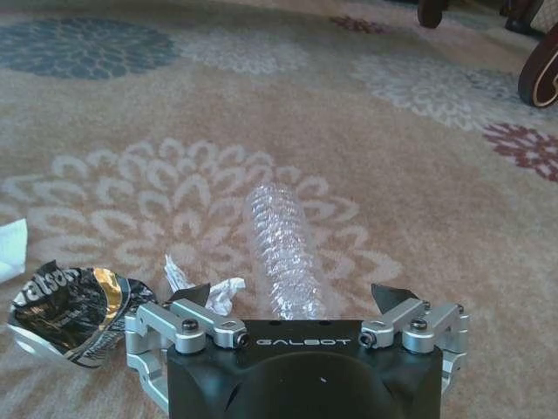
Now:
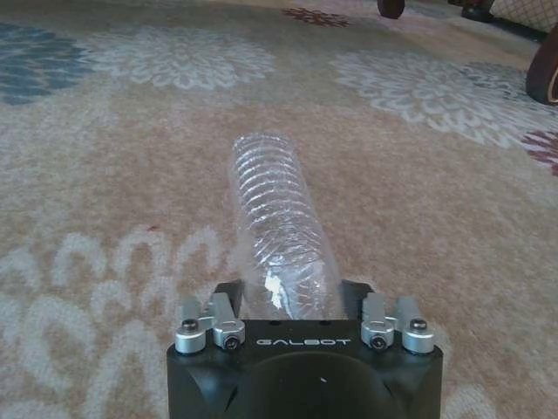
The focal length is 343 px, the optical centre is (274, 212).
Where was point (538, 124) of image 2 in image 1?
[509, 119]
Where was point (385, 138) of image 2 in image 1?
[371, 114]
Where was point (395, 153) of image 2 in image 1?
[374, 123]
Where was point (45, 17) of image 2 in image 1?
[150, 18]
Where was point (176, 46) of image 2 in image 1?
[238, 43]
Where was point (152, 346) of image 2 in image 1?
[203, 184]
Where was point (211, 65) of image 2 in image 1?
[260, 57]
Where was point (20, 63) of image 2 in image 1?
[137, 49]
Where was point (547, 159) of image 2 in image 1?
[497, 141]
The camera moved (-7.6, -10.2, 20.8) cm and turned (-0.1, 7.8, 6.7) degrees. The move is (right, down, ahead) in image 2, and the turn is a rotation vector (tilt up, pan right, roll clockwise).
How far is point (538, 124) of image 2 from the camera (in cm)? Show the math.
Match in image 1: (509, 119)
Lens distortion: small
With the camera's turn undone = (509, 119) rotated by (0.1, -7.8, -6.7) degrees = (435, 103)
Parallax in x = 435 − 538 = -103 px
Pixels from centre = 435 − 274 = 161 px
Depth = (focal length × move right − pixels from centre × move ahead) ÷ parallax = (343 × (-7.6) − 161 × 20.8) ÷ (-103) = (-2606.8 − 3348.8) ÷ (-103) = -5955.6 ÷ (-103) = 57.8 cm
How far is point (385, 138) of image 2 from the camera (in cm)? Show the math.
Match in image 1: (371, 114)
Lens distortion: small
With the camera's turn undone = (371, 114) rotated by (0.1, -7.8, -6.7) degrees = (311, 108)
Parallax in x = 311 − 385 = -74 px
Pixels from centre = 311 − 274 = 37 px
Depth = (focal length × move right − pixels from centre × move ahead) ÷ parallax = (343 × (-7.6) − 37 × 20.8) ÷ (-74) = (-2606.8 − 769.6) ÷ (-74) = -3376.4 ÷ (-74) = 45.6 cm
